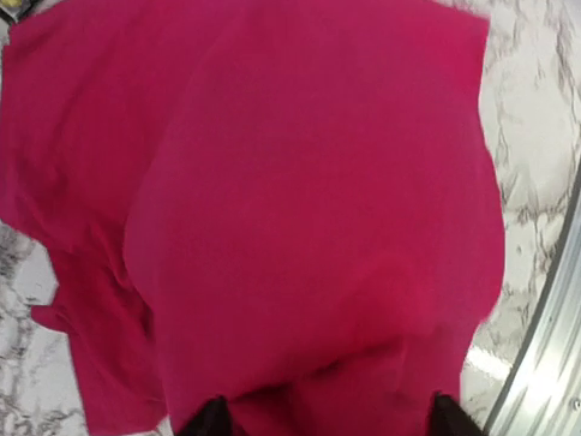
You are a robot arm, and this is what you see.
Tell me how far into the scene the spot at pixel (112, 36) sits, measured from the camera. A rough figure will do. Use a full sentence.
The scene depth at the spot at pixel (112, 36) is 297 millimeters.
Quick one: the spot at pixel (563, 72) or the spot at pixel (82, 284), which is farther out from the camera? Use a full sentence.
Ranking the spot at pixel (82, 284) and the spot at pixel (563, 72) by depth, the farther comes out as the spot at pixel (563, 72).
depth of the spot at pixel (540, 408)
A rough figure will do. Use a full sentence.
The range from the camera to the spot at pixel (540, 408) is 267 millimeters.
